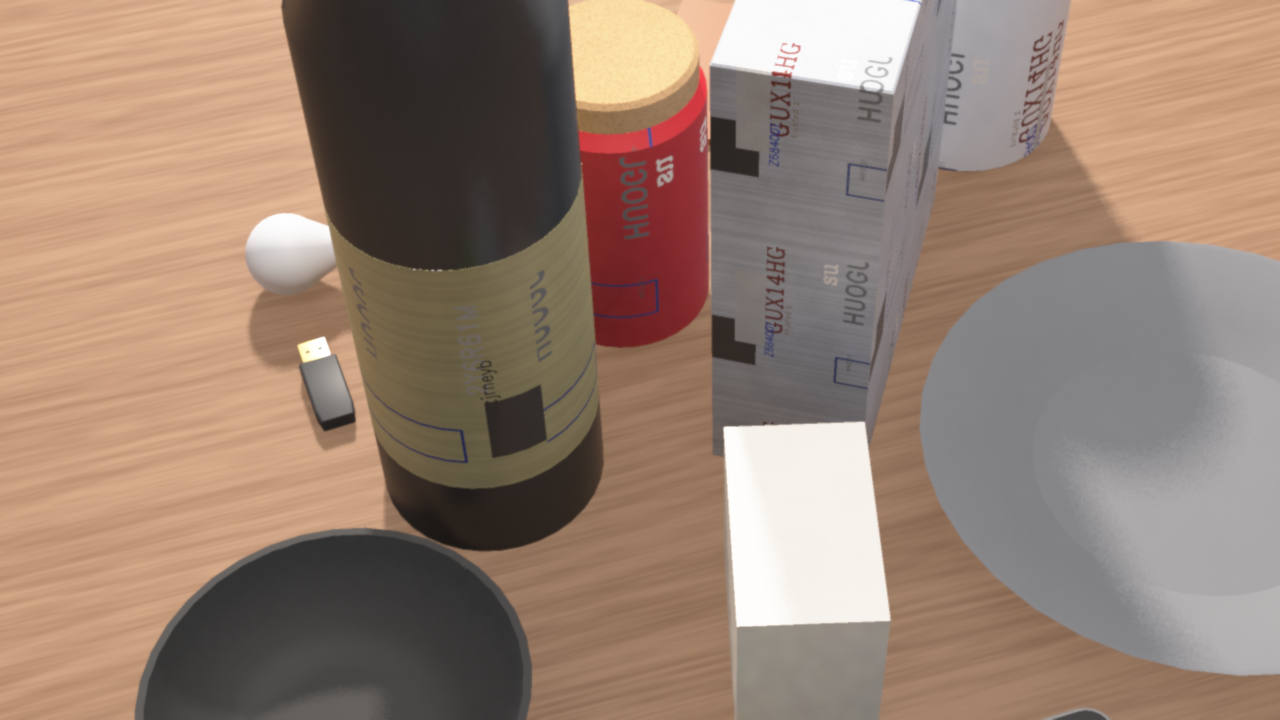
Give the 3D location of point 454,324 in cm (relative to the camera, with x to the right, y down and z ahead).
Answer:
(-6.2, -1.2, 62.3)

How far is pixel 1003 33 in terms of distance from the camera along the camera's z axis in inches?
30.91

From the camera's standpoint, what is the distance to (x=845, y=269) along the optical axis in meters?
0.65

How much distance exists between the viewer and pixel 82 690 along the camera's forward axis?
2.247 ft

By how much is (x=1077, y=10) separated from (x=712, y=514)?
0.36m

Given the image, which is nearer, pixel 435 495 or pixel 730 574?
pixel 730 574

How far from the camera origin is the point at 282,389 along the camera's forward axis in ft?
2.55

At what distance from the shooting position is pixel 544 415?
2.205 ft

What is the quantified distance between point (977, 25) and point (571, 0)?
9.59 inches

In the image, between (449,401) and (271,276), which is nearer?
(449,401)

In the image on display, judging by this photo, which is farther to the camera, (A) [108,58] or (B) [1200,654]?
(A) [108,58]

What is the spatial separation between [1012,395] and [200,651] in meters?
0.33

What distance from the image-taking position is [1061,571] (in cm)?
69.1

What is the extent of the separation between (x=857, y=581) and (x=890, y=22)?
0.600ft

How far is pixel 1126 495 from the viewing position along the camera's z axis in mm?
722

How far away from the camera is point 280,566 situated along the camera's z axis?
683 millimetres

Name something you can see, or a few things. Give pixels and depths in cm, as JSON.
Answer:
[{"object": "jar", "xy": [642, 168], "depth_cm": 70.6}, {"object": "block", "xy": [803, 573], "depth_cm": 61.6}]

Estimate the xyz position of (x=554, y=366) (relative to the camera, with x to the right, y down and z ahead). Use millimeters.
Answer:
(-30, 2, 659)
